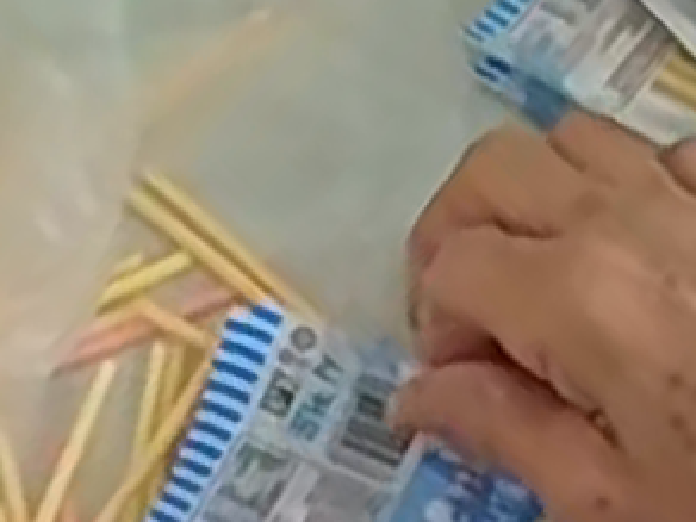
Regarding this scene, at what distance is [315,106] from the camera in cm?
41.0

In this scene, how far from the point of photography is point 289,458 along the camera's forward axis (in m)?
0.385

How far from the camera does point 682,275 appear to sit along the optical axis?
32.6cm

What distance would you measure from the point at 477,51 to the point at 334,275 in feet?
0.213

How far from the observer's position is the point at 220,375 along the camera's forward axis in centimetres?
39.3

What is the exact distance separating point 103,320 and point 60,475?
0.035 metres

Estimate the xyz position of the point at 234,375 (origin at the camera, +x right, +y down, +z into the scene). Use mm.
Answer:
(-23, 24, 391)

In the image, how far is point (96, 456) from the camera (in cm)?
39.5

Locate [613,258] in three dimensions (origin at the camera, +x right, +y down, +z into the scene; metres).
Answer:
(0.047, 0.000, 0.327)

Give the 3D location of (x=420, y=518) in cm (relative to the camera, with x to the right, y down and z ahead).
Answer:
(1.5, 5.2, 37.6)

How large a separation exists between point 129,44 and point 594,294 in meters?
0.131

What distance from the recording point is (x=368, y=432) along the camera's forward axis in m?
0.385

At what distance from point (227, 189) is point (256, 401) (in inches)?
2.03

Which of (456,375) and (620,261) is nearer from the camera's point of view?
(620,261)

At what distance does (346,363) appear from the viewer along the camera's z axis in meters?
0.387

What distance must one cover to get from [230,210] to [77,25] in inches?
2.02

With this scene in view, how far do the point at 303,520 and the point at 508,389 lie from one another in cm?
5.5

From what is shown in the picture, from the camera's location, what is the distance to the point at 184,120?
1.331 ft

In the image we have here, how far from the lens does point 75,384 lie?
0.403m
